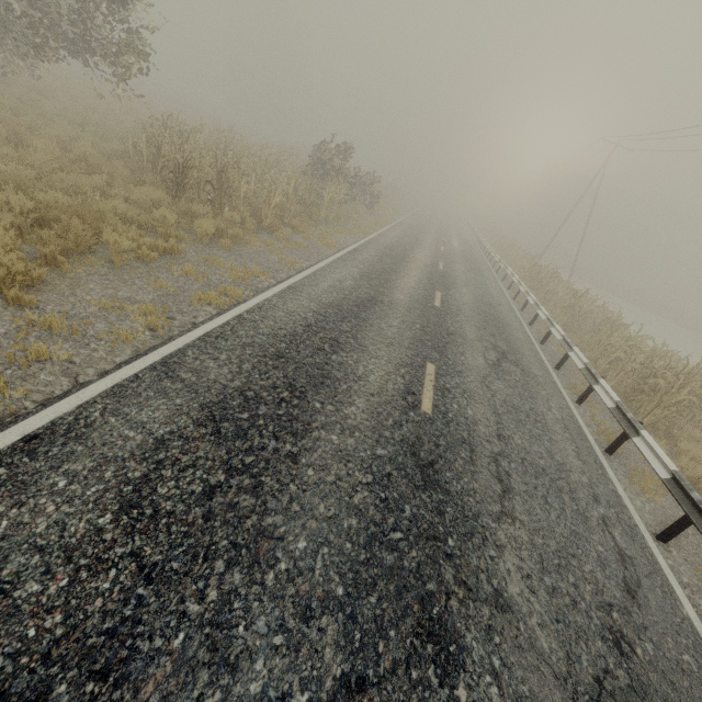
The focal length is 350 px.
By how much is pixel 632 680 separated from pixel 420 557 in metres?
2.12

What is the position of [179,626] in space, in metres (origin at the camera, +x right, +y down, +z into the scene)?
(-1.12, 1.79, 2.28)

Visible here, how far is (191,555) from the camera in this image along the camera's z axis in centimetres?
266

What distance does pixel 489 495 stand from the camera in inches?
175

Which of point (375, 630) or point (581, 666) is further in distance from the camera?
point (581, 666)

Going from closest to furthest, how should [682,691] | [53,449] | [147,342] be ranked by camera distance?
[53,449] < [682,691] < [147,342]

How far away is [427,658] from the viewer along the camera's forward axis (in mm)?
2639

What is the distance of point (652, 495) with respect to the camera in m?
6.42

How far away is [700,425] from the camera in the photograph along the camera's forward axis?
9.75 metres

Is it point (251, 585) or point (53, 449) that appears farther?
point (53, 449)

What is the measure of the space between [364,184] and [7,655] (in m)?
26.1

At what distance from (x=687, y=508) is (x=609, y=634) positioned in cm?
274

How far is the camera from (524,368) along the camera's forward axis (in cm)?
911

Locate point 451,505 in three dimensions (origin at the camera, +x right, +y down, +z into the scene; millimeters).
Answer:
(1155, 1773, 4039)

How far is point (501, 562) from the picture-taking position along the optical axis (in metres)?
3.64

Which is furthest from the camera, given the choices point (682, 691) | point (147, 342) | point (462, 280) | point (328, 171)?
point (328, 171)

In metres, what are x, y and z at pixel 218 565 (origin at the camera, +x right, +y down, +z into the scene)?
(-1.00, 1.63, 2.66)

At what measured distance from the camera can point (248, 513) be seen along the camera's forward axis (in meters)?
3.09

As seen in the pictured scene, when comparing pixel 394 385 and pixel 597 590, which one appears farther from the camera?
pixel 394 385

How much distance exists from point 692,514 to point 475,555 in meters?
3.68

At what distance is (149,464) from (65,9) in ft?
48.6
